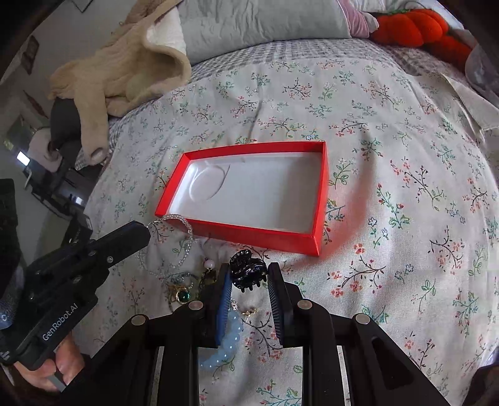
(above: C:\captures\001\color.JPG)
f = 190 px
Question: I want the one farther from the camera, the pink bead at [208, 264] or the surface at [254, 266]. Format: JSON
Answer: {"estimate": "pink bead at [208, 264]"}

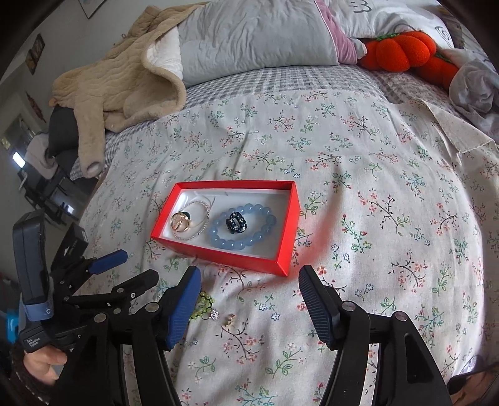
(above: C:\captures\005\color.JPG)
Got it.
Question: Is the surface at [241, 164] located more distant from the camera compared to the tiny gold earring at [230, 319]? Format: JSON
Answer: {"estimate": true}

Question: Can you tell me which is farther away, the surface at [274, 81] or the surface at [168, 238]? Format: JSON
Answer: {"estimate": "surface at [274, 81]"}

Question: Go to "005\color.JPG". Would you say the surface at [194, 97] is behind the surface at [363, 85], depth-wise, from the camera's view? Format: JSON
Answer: {"estimate": true}

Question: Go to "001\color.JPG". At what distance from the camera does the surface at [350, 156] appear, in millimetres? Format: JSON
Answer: {"estimate_mm": 205}

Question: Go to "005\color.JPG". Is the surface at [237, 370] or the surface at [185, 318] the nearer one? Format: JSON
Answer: {"estimate": "surface at [185, 318]"}

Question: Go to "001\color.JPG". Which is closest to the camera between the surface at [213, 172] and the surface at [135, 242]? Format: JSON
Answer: {"estimate": "surface at [135, 242]"}

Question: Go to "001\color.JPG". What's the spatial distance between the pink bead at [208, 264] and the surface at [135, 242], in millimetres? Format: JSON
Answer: {"estimate_mm": 103}

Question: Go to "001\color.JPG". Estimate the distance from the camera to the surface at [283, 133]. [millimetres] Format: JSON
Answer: {"estimate_mm": 253}

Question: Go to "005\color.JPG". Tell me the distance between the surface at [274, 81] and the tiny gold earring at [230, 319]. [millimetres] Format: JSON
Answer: {"estimate_mm": 556}

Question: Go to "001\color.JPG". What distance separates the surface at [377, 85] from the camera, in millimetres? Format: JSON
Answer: {"estimate_mm": 231}

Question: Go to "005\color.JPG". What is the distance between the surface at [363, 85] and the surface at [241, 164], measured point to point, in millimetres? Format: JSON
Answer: {"estimate_mm": 405}

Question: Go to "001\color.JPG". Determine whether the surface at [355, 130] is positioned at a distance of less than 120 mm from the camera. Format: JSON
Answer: {"estimate": false}

